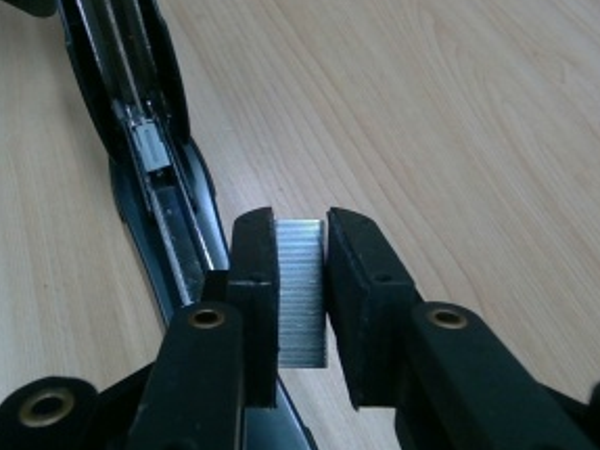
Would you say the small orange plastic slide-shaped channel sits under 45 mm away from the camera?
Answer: No small orange plastic slide-shaped channel visible
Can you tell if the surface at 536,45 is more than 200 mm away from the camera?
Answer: Yes
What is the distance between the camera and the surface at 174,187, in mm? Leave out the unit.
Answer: 214
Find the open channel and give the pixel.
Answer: 149,166
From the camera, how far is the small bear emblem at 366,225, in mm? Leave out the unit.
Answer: Not in frame
